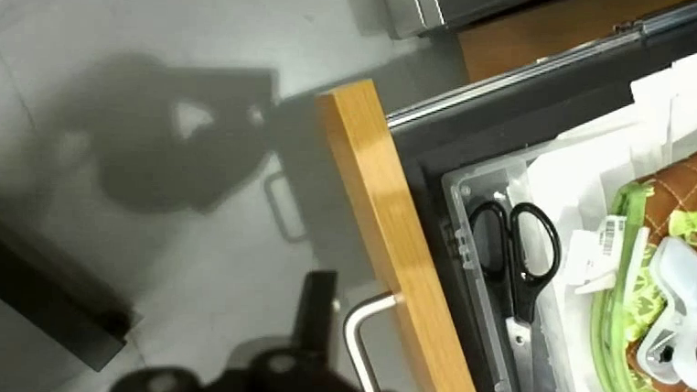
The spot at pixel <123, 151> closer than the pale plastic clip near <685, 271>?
No.
